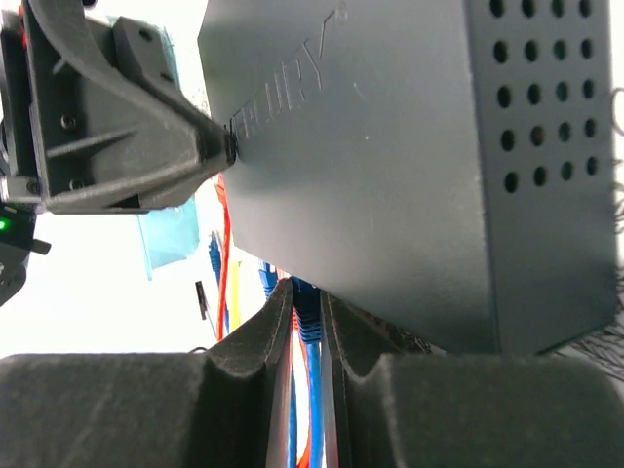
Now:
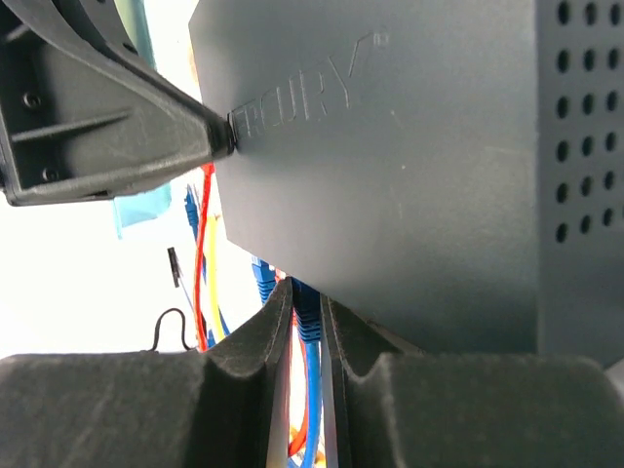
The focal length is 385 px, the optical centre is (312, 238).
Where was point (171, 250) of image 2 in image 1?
[198, 283]
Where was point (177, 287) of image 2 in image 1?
[204, 319]
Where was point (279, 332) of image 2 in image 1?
on the gripper
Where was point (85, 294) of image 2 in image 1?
[116, 328]
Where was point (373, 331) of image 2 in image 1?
on the gripper
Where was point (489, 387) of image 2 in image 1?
on the gripper
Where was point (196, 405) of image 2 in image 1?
on the gripper
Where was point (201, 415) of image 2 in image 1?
on the gripper
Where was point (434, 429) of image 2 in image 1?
on the gripper
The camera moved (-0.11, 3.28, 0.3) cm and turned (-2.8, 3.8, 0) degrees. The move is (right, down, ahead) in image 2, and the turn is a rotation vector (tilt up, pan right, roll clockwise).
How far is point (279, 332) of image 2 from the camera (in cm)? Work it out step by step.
Match in image 1: it moves with the camera, so can't triangulate
Estimated depth ≈ 9.2 cm
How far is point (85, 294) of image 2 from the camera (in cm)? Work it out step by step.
Match in image 1: (116, 328)
Lens distortion: small
Without the rotation = (116, 328) rotated by (2.8, -3.8, 0) degrees = (85, 311)
Parallax in y = 311 − 294 = 17 px
Pixels from centre = 311 − 238 = 73 px
Depth = (focal length × move down − pixels from centre × move ahead) ÷ parallax = (385 × 3.28 − 73 × 0.3) ÷ 17 = (1262.8 − 21.9) ÷ 17 = 1240.9 ÷ 17 = 73.0 cm
